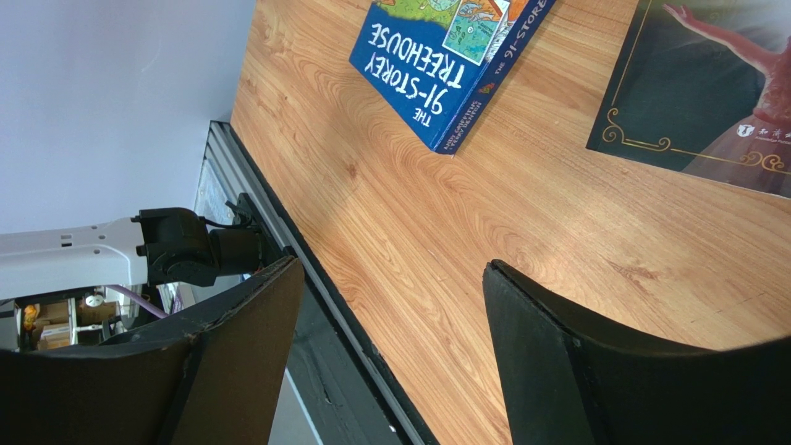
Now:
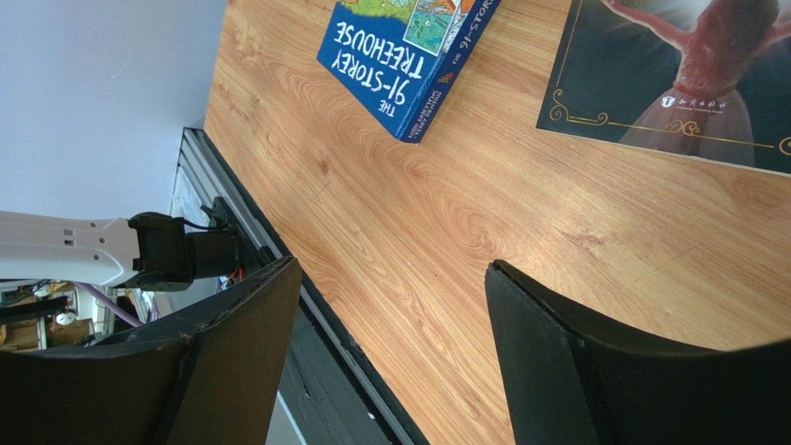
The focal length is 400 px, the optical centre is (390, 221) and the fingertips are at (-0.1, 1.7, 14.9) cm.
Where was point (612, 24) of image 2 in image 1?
[683, 39]
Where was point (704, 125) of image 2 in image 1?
[788, 160]
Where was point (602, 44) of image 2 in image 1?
[670, 61]
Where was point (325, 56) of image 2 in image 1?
[358, 58]
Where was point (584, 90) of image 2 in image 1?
[644, 111]
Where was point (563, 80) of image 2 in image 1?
[620, 98]
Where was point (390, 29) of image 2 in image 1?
[429, 34]
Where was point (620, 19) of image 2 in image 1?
[692, 34]
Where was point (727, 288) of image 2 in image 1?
out of view
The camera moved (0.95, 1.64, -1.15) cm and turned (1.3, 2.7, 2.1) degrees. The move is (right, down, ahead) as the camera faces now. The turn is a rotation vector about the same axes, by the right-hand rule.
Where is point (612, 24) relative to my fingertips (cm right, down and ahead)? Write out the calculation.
Match in image 1: (683, 39)
Lens distortion: small
Without the rotation = (683, 39) rotated by (-1.3, -2.7, -2.1) degrees = (646, 46)
Parallax in x = 646 - 612 = 34 px
Pixels from centre = 646 - 390 = 256 px
Depth = (focal length * move right - pixels from centre * move ahead) / parallax = (400 * 0.95 - 256 * (-1.15)) / 34 = (380 - (-294.4)) / 34 = 674.4 / 34 = 19.8 cm
Right of the camera: about 11.2 cm
Down from the camera: about -9.9 cm
Offset = (right, down, depth) - fingertips = (11.2, -9.9, 19.8) - (-0.1, 1.7, 14.9) = (11.3, -11.6, 4.9) cm
Between the fingers? no
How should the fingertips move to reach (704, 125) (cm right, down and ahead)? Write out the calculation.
Match in image 1: (788, 160)
Lens distortion: small
Without the rotation = (788, 160) rotated by (-1.3, -2.7, -2.1) degrees = (749, 158)
Parallax in x = 749 - 704 = 45 px
Pixels from centre = 749 - 390 = 359 px
Depth = (focal length * move right - pixels from centre * move ahead) / parallax = (400 * 0.95 - 359 * (-1.15)) / 45 = (380 - (-412.85)) / 45 = 792.85 / 45 = 17.6 cm
Right of the camera: about 14.0 cm
Down from the camera: about -4.3 cm
Offset = (right, down, depth) - fingertips = (14.0, -4.3, 17.6) - (-0.1, 1.7, 14.9) = (14.1, -6.0, 2.7) cm
Between the fingers? no
